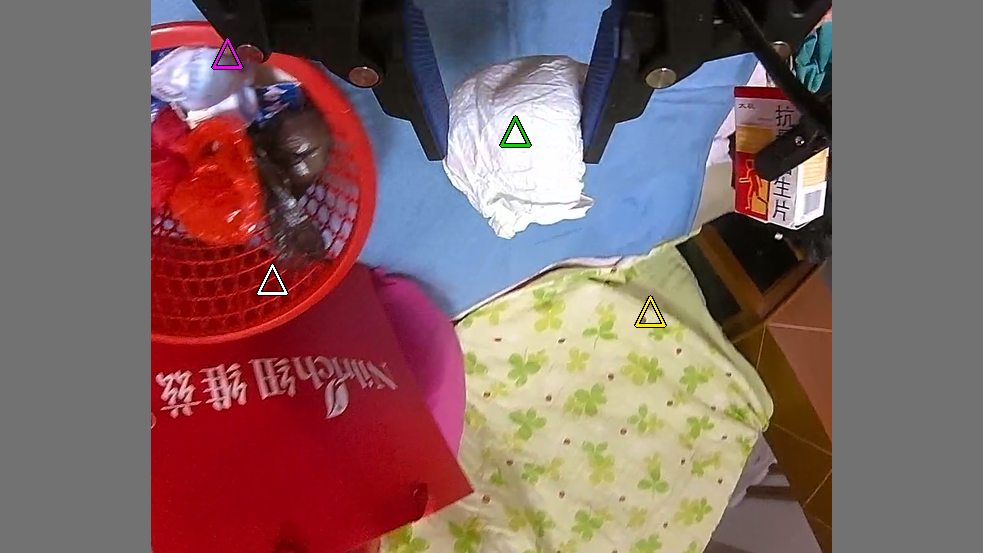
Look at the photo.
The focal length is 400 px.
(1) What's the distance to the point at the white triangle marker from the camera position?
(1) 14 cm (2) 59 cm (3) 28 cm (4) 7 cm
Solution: (3)
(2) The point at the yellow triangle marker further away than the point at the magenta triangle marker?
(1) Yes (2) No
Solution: (1)
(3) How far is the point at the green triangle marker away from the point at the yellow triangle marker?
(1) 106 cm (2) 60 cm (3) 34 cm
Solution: (1)
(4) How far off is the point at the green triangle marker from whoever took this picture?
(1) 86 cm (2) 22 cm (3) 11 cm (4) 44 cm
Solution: (3)
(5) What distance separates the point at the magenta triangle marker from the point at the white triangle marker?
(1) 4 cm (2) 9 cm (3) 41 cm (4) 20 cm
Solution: (4)
